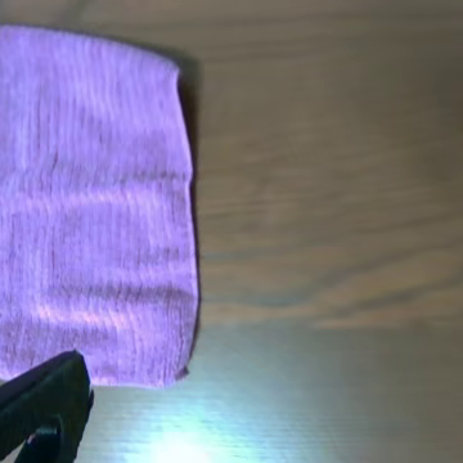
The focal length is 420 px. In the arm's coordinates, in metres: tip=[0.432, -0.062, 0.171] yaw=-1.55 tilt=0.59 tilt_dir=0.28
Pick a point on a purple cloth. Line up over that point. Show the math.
Purple cloth: pixel (36, 245)
Spot straight below the gripper: (329, 324)
Error right in the image ≈ -0.213 m
Error up in the image ≈ 0.051 m
Image right, in the arm's axes = (cos(yaw), sin(yaw)) = (cos(-1.55), sin(-1.55)) = (0.021, -1.000)
Image up, in the arm's axes = (-sin(yaw), cos(yaw)) = (1.000, 0.021)
Move = error right × image right + error up × image up = -0.213 × (0.021, -1.000) + 0.051 × (1.000, 0.021) = (0.047, 0.214) m
New position = tip + move = (0.432, -0.062) + (0.047, 0.214) = (0.479, 0.152) m
Distance to move = √(0.047² + 0.214²) = 0.219 m
Lined up to begin with (within 0.02 m)? 0.219 ≥ 0.02, so no
